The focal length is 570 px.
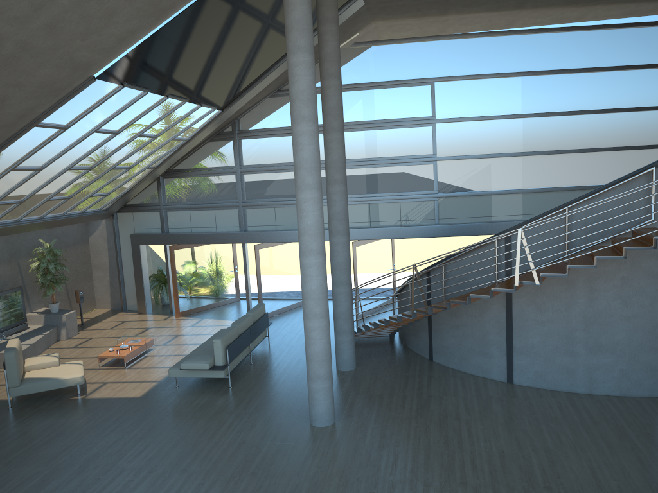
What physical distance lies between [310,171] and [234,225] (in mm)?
7491

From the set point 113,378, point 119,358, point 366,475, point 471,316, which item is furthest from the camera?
point 119,358

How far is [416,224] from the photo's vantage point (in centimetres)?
1404

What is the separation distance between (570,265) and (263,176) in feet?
28.6

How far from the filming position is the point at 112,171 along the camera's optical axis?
12732 millimetres

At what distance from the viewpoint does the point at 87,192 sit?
13194 mm

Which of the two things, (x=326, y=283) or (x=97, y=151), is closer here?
(x=326, y=283)

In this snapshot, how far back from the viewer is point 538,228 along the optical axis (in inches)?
353

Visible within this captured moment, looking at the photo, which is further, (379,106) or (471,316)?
(379,106)

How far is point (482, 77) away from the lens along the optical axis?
13.4 meters

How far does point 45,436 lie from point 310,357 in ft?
13.7

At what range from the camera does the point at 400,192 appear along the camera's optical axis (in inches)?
551

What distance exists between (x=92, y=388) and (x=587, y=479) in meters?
8.26

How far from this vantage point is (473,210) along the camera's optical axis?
45.5 ft

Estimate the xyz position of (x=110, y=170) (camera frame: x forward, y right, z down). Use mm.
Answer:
(12525, -4795, -1674)

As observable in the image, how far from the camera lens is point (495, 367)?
9.72 m

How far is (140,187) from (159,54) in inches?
275

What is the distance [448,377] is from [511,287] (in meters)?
2.52

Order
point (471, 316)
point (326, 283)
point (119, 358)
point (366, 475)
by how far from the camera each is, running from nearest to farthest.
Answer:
1. point (366, 475)
2. point (326, 283)
3. point (471, 316)
4. point (119, 358)

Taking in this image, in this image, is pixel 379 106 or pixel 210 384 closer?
pixel 210 384

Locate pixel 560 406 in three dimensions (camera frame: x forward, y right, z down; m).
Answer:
(8.58, 3.48, 2.41)

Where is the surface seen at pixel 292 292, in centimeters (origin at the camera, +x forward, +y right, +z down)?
(1566, -100, 126)

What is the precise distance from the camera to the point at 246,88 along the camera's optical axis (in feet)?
41.4
